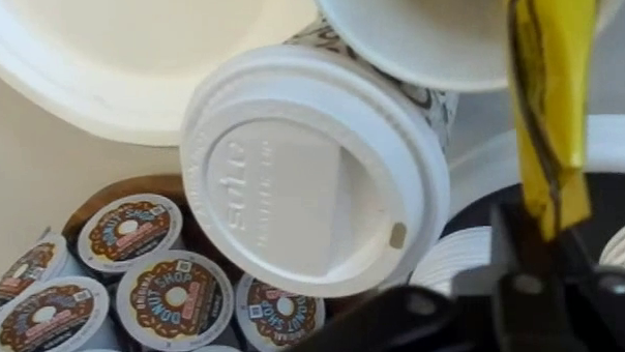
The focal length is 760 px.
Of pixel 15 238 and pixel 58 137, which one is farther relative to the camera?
pixel 15 238

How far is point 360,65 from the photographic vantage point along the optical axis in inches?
8.75

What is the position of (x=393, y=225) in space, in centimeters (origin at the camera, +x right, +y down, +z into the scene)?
(2.5, 1.5, 22.9)

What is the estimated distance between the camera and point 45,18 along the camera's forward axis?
1.284ft

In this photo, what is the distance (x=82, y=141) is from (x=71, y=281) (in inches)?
4.33

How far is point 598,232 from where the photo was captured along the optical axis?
32.2 centimetres

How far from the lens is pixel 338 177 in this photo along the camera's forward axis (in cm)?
22.6

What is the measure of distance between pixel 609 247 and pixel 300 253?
14.9cm

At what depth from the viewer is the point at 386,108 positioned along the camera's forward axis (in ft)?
0.720

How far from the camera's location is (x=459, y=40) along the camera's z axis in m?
0.223

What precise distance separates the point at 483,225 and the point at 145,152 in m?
0.191

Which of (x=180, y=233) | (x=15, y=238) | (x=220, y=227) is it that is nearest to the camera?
(x=220, y=227)

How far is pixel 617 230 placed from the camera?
1.040 ft

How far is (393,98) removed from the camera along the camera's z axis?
0.220 meters

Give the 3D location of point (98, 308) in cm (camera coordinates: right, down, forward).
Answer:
(-9.0, 5.6, 33.6)

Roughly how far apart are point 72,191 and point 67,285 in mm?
125

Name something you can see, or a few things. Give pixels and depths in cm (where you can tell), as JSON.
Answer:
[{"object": "packet", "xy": [549, 18]}, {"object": "cup", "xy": [446, 32], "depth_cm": 22.7}]
